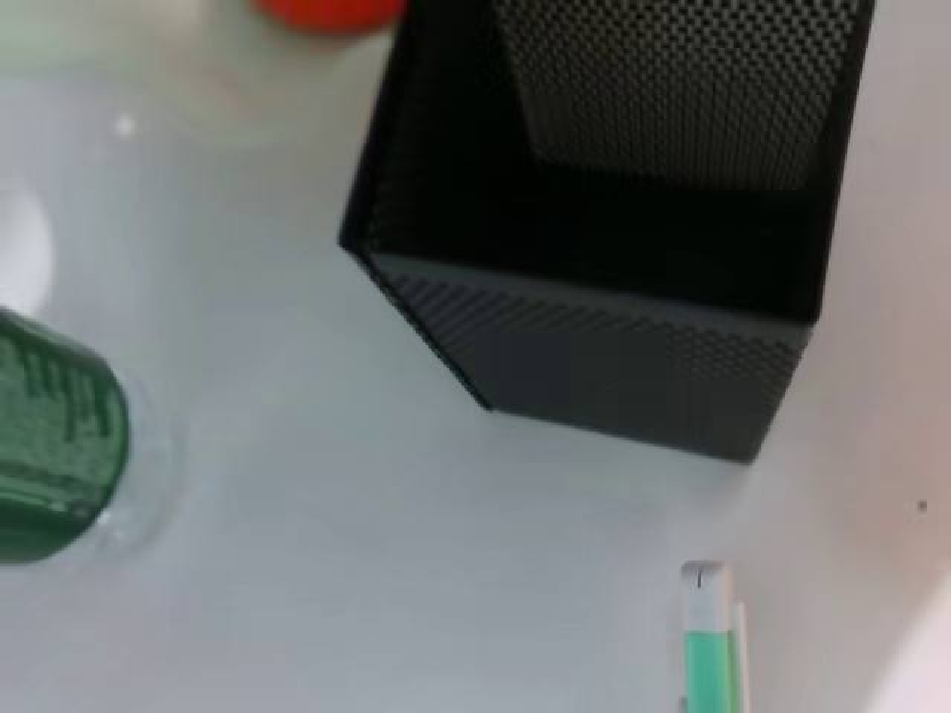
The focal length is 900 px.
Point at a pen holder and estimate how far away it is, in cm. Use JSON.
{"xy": [624, 223], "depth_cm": 24.7}
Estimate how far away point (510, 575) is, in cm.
22.9
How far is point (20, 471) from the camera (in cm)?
19.5
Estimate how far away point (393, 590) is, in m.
0.234
